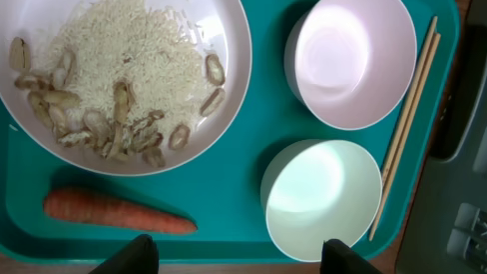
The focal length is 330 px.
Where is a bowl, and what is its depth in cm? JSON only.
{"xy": [351, 45], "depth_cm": 30.4}
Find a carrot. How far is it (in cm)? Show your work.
Position in the image: (74, 205)
Endpoints: (44, 200), (192, 222)
Apparent size = sqrt((192 - 44)**2 + (222 - 200)**2) = 150 px
Actual size ~ 12.3 cm
Depth = focal length * actual size / apparent size = 330 * 12.3 / 150 = 27.1 cm
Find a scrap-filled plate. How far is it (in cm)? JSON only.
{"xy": [107, 25], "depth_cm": 24.0}
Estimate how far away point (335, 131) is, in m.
0.335
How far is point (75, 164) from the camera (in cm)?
24.3
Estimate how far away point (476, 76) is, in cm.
34.2
